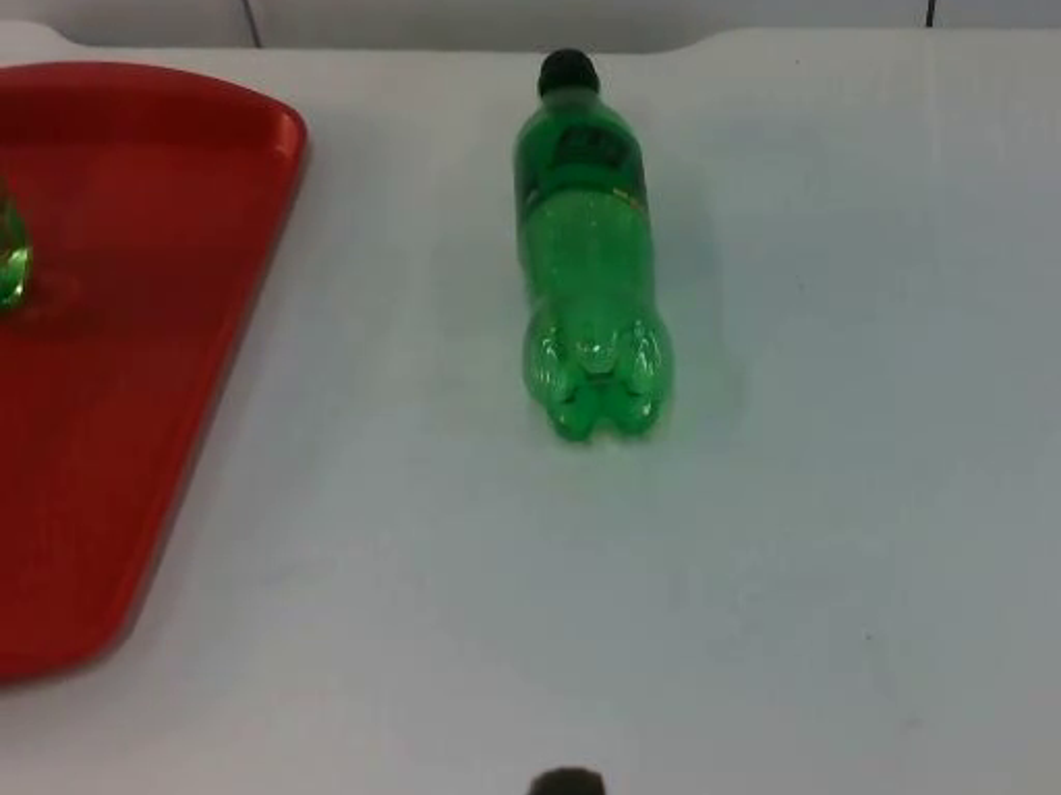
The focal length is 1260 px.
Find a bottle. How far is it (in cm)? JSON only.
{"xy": [595, 340], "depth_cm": 49.9}
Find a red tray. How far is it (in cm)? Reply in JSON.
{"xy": [150, 174], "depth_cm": 65.3}
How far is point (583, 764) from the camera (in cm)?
42.9
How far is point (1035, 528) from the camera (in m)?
0.487
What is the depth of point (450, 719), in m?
0.443
